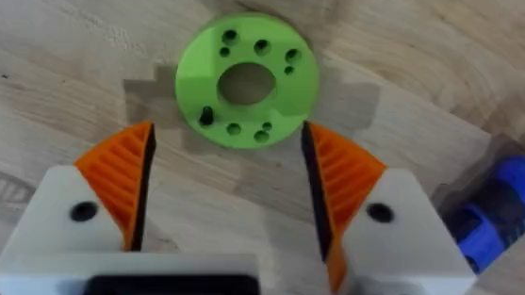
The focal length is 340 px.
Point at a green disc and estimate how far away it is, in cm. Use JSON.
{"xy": [247, 38], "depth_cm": 19.6}
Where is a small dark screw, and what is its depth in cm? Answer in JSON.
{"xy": [207, 117], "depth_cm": 21.9}
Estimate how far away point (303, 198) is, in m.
0.283
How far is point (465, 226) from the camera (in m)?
0.262
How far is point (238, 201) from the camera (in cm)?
28.4
